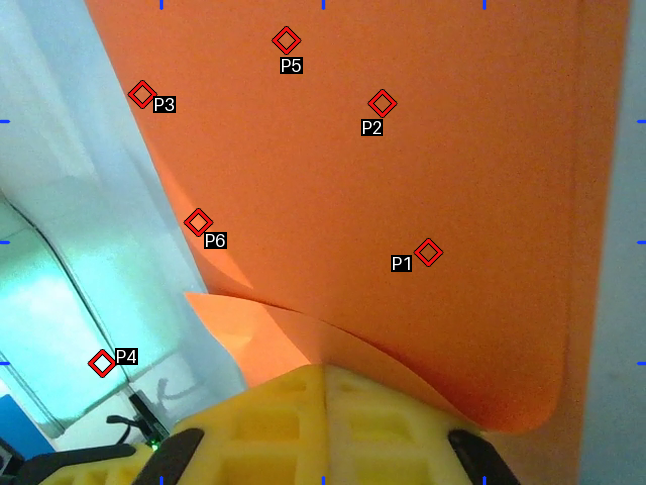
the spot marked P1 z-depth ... 6 cm.
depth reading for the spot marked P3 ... 10 cm.
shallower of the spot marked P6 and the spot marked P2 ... The spot marked P2.
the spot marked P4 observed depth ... 44 cm.
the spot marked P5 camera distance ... 7 cm.
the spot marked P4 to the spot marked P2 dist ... 49 cm.
